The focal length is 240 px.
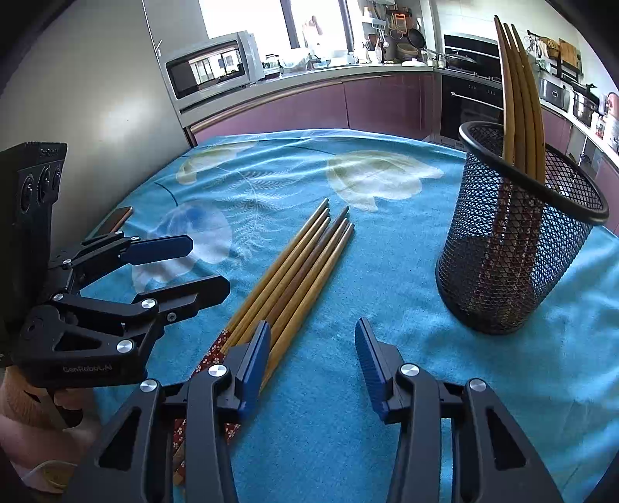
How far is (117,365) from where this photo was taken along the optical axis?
0.204 feet

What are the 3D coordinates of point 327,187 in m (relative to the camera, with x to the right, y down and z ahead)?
(0.017, -0.083, 0.235)

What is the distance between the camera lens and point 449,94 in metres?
1.391

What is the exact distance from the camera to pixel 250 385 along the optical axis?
7.8cm

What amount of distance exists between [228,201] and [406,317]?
0.719 feet

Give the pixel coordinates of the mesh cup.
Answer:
(515, 248)

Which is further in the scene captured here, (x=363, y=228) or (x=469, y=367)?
(x=363, y=228)

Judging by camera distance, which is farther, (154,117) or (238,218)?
(154,117)

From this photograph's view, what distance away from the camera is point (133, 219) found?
0.287 meters

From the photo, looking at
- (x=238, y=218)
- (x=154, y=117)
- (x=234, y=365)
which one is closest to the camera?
(x=234, y=365)

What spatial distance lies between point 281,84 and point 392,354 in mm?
889

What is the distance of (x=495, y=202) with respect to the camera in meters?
0.079

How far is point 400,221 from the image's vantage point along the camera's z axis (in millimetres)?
186

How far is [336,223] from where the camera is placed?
0.190m

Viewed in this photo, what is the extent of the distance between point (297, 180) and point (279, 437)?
9.42 inches

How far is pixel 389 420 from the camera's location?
0.212 ft

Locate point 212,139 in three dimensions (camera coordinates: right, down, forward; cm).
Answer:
(-23.0, -30.1, 46.3)

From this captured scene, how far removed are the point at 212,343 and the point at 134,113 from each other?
1.732 feet
